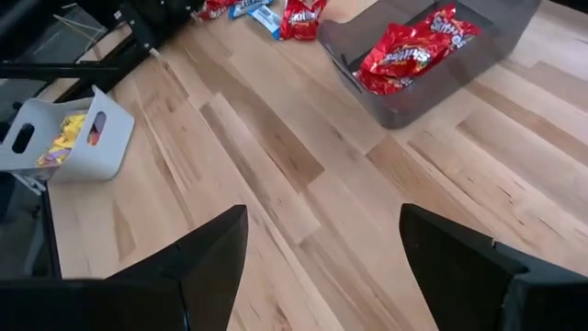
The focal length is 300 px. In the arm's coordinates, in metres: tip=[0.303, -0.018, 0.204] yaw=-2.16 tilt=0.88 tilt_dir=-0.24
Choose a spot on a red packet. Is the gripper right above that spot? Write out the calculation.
Red packet: pixel (407, 49)
Going straight down, the gripper lands at: (396, 274)
Offset right in the image ≈ 0.048 m
Offset up in the image ≈ 0.236 m
Image right, in the arm's axes = (cos(yaw), sin(yaw)) = (cos(-2.16), sin(-2.16)) = (-0.556, -0.831)
Image up, in the arm's axes = (-sin(yaw), cos(yaw)) = (0.831, -0.556)
Move = offset right * image right + offset up * image up = 0.048 * (-0.556, -0.831) + 0.236 * (0.831, -0.556) = (0.169, -0.171) m
Goal = tip + move = (0.303, -0.018) + (0.169, -0.171) = (0.472, -0.189) m
Distance to move = sqrt(0.169^2 + (-0.171)^2) = 0.240 m
Lined up (within 0.02 m)? 0.240 >= 0.02, so no
